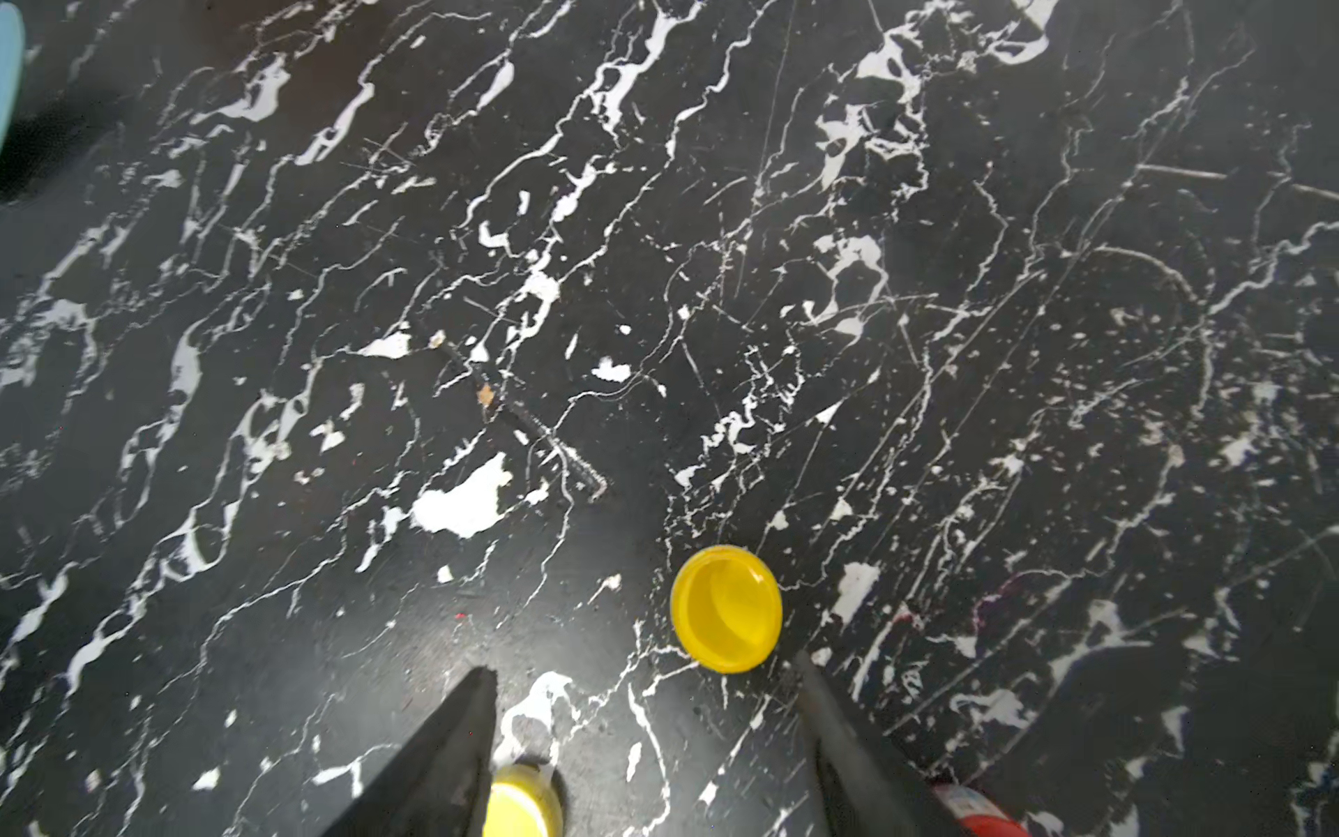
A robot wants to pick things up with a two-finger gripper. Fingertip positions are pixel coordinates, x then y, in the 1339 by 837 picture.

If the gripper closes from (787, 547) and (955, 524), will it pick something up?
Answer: No

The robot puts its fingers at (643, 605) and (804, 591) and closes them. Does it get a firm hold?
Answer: Yes

